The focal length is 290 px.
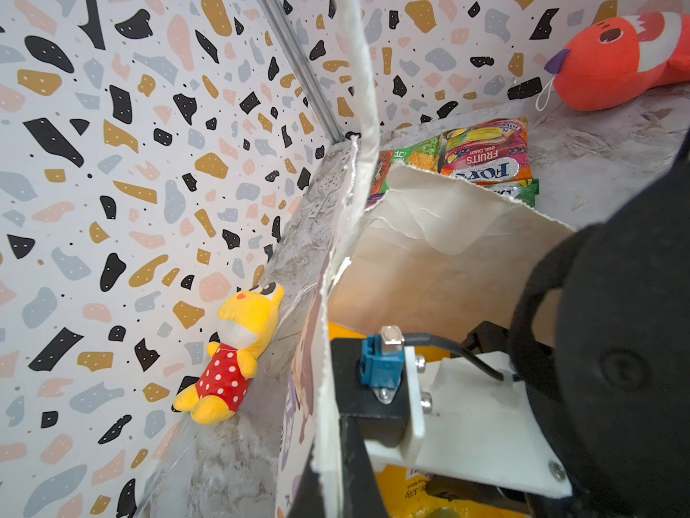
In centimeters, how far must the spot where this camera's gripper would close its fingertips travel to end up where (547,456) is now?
8.2

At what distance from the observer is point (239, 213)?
582mm

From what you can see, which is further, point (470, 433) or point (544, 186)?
point (544, 186)

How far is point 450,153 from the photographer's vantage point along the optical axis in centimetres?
49.6

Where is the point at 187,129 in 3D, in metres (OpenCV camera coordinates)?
(-0.266, -0.203, 0.496)

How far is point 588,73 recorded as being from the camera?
1.310 feet

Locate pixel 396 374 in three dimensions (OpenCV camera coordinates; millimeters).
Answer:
(19, 40, 105)

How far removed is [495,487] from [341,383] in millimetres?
81

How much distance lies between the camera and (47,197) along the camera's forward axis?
1.167 feet

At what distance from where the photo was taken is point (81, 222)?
38.2 centimetres

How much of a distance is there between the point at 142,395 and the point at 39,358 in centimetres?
13.9

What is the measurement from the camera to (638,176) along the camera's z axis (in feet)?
1.175

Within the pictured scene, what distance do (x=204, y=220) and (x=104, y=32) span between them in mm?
264

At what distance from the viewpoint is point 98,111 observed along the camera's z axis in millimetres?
399

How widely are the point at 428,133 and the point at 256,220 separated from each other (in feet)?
1.304

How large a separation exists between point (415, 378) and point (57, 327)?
1.537ft

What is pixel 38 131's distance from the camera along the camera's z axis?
0.351m

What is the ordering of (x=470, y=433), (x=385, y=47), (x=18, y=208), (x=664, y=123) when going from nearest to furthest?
(x=470, y=433)
(x=18, y=208)
(x=664, y=123)
(x=385, y=47)

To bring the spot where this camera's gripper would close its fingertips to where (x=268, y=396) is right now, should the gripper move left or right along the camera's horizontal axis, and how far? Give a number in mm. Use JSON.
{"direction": "left", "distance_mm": 111}

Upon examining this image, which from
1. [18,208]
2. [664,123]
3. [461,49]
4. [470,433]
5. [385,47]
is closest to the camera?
[470,433]

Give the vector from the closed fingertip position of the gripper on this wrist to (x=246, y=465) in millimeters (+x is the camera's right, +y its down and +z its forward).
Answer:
(-128, 199, 276)

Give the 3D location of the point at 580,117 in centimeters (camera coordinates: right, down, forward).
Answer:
(35.8, -20.0, 45.2)

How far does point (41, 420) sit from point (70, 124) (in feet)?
1.144

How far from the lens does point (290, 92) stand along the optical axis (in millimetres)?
691

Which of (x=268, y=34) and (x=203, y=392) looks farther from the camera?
(x=268, y=34)

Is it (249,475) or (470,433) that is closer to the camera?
(470,433)

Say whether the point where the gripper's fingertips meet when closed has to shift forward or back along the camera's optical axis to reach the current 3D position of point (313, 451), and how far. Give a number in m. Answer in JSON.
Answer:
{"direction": "back", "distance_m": 0.023}
